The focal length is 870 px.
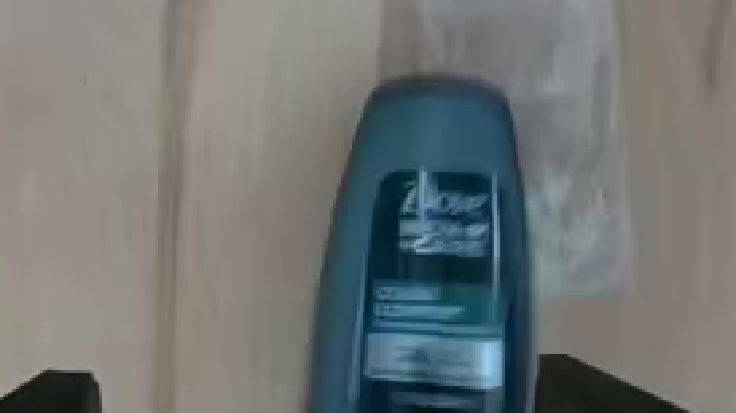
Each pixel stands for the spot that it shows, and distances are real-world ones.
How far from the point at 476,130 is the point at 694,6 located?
5.8 centimetres

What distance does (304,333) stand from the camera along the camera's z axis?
197mm

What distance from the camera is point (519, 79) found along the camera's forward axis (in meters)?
0.19

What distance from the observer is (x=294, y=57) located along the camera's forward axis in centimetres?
18.6

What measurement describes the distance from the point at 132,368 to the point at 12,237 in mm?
41

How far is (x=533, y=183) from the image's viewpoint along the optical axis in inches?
7.71

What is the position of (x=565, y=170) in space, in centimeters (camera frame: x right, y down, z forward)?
(4.1, -0.8, 19.6)

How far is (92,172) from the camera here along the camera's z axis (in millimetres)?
187

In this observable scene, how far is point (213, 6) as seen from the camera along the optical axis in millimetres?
183

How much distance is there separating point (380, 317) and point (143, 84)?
72 mm

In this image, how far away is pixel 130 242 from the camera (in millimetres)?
190

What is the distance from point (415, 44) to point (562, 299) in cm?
6.5

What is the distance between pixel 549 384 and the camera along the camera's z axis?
4.15 inches

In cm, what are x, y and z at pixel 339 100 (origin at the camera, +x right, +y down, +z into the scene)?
(-0.7, -2.3, 18.9)

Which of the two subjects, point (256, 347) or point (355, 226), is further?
point (256, 347)
